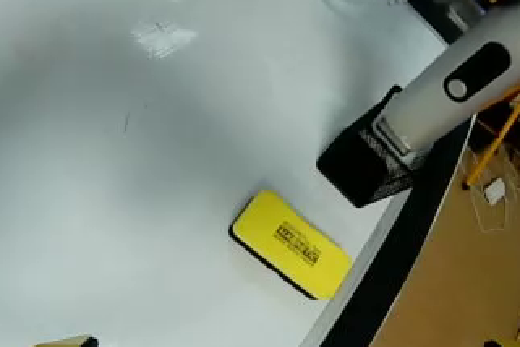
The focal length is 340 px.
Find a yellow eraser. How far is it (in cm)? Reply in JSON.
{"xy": [268, 229], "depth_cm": 29.5}
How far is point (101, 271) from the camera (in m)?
0.245
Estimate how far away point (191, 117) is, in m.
0.315
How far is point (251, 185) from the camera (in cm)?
32.3
